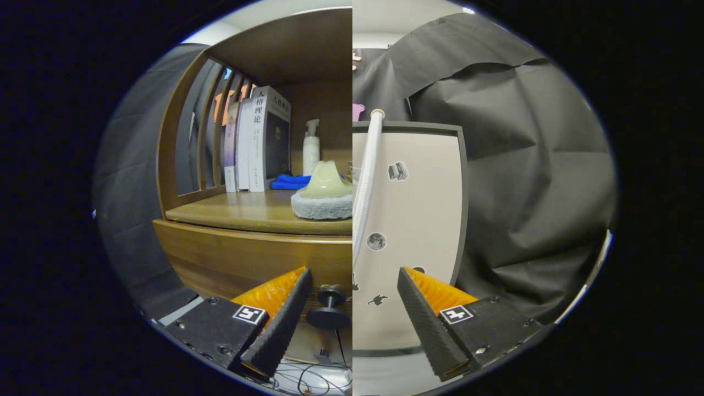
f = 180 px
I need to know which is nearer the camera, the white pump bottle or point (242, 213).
point (242, 213)
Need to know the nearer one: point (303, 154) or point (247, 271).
point (247, 271)
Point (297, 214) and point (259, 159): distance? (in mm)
238
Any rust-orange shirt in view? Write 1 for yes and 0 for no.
0
